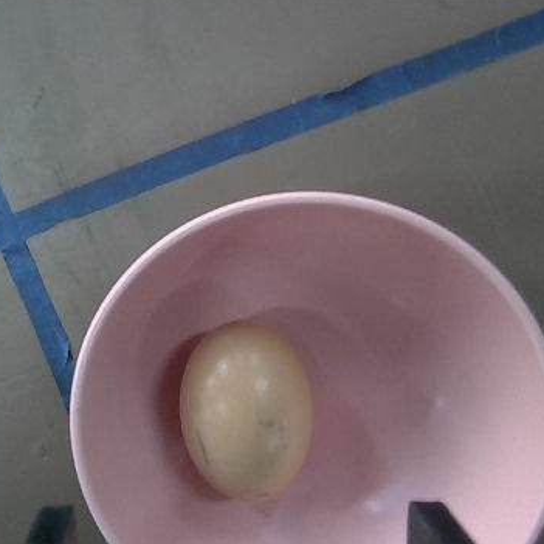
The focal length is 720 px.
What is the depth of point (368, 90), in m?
0.234
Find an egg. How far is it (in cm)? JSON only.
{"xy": [245, 399], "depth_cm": 21.9}
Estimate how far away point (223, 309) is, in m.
0.244
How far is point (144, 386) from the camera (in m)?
0.236
